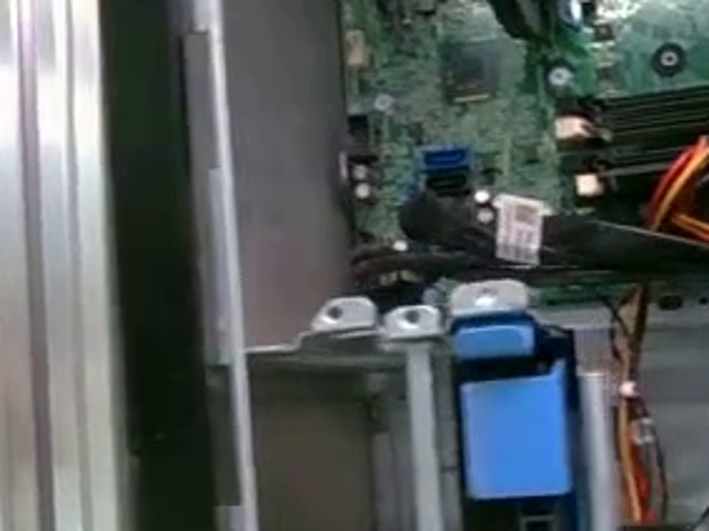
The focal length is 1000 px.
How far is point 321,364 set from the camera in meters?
0.33

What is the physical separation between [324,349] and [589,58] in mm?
177

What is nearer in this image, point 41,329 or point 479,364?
point 479,364

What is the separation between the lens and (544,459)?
21.2cm

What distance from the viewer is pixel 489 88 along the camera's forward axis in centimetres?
37.1

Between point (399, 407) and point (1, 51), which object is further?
point (1, 51)

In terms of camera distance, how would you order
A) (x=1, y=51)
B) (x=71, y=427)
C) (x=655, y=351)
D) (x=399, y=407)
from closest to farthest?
(x=655, y=351) < (x=399, y=407) < (x=71, y=427) < (x=1, y=51)

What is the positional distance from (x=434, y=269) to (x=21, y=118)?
0.23m

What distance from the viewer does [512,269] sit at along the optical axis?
0.980 feet

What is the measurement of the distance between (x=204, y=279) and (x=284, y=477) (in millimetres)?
91

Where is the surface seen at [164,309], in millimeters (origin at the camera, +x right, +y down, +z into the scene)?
(-42, 10, 227)

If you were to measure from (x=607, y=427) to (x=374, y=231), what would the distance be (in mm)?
170

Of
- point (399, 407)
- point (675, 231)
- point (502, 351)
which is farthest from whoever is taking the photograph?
point (399, 407)

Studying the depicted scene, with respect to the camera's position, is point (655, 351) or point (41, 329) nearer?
point (655, 351)

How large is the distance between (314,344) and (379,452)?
0.503ft

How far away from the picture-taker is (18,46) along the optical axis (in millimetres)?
463

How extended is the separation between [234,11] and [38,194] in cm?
18.3

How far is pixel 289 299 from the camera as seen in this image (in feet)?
1.03

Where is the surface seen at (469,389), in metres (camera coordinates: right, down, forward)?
(0.026, 0.027, 0.218)

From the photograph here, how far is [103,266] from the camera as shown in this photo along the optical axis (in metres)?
0.43

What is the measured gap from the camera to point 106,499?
42.2 cm

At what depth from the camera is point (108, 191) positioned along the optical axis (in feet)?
0.77

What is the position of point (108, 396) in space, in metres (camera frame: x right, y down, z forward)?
(-0.102, 0.056, 0.426)
